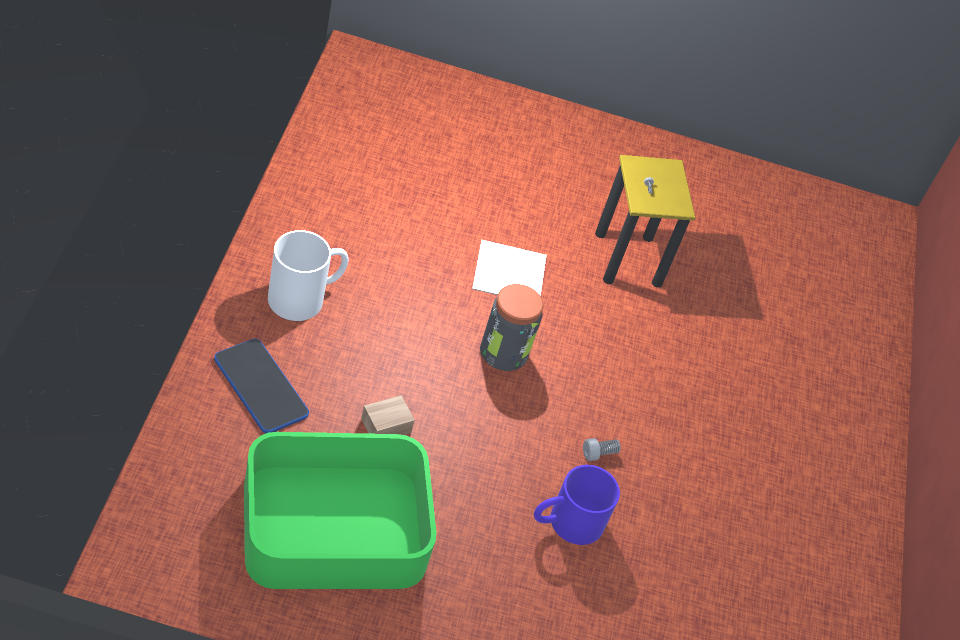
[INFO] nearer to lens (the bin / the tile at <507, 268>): The bin
